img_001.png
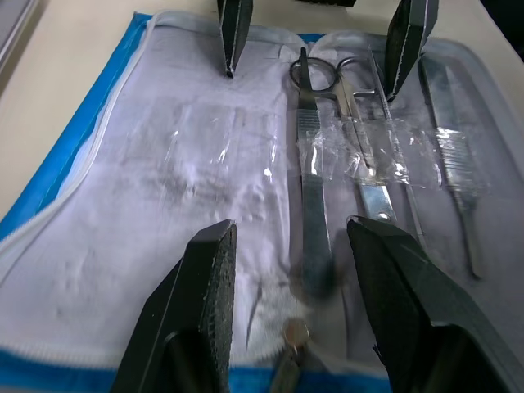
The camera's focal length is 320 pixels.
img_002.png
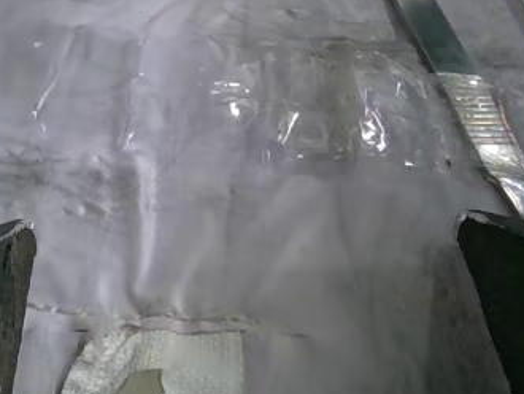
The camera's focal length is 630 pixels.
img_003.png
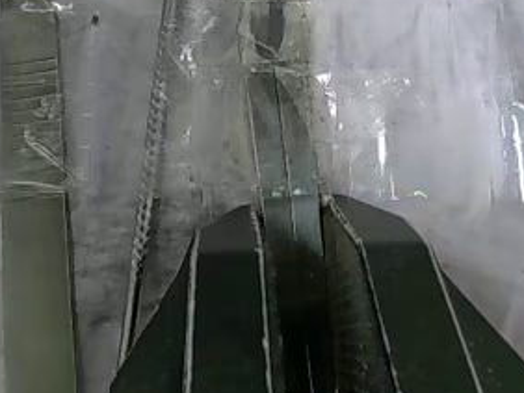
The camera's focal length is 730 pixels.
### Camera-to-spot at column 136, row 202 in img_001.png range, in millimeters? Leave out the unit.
111

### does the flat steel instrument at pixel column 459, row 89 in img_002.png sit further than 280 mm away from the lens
no

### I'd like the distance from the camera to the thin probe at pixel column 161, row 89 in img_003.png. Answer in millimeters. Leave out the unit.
115

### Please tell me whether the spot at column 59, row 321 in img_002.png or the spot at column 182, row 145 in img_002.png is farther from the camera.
spot at column 182, row 145 in img_002.png

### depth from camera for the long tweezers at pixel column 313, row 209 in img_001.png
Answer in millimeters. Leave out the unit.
114

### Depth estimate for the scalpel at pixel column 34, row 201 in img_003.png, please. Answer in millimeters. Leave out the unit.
112

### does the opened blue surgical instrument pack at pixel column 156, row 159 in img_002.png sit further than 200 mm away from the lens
no

